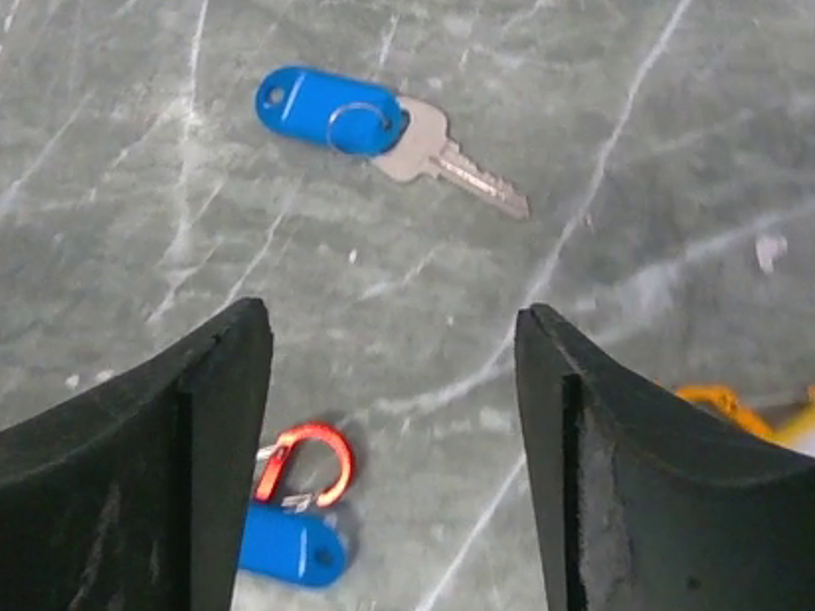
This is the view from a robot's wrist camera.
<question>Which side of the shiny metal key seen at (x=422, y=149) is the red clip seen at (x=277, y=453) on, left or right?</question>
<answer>left</answer>
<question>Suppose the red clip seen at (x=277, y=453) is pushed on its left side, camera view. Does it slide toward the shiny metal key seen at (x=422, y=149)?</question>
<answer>yes</answer>
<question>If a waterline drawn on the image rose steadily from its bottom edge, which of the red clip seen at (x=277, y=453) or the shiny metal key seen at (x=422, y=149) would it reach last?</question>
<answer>the shiny metal key</answer>
